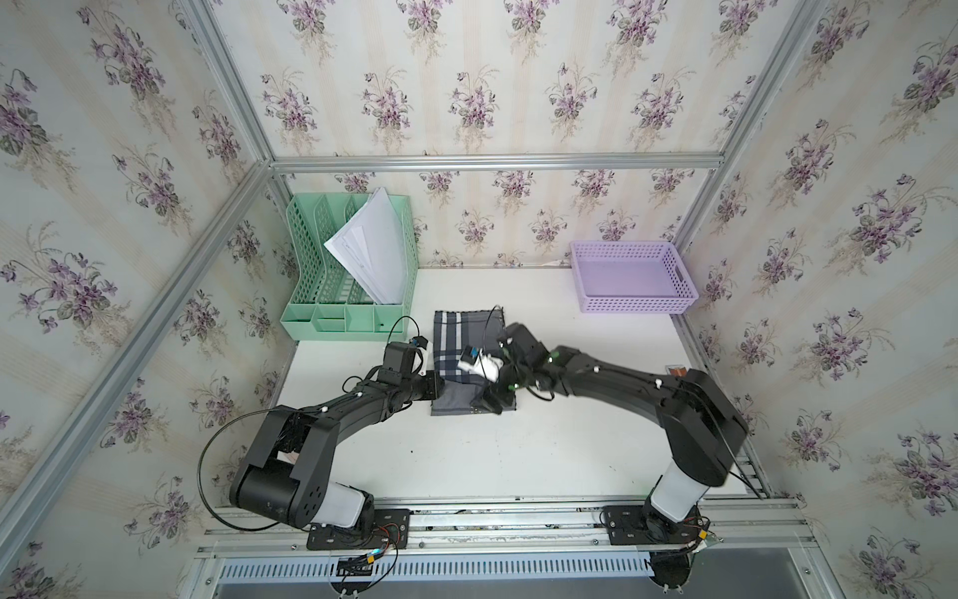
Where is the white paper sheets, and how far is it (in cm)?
(373, 242), 96.3 cm
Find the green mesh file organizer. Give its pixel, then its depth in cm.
(333, 302), 112.3 cm
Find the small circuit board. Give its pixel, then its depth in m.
(361, 565), 0.720 m
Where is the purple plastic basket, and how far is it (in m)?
(611, 276), 1.233 m
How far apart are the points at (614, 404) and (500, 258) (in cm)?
76.3
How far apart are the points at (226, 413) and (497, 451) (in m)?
0.624
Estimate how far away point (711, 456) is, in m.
0.450
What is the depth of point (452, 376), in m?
0.959
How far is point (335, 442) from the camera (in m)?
0.473
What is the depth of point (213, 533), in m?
0.757
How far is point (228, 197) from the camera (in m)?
0.828
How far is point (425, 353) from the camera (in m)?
0.860
